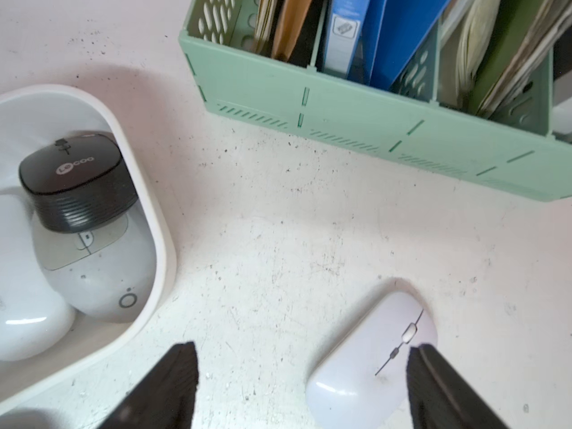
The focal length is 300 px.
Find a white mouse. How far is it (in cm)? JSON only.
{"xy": [357, 384], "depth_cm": 21.8}
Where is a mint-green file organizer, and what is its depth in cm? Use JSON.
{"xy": [507, 154], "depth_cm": 22.1}
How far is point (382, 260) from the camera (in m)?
0.260
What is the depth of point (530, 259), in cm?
27.6
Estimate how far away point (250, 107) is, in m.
0.244
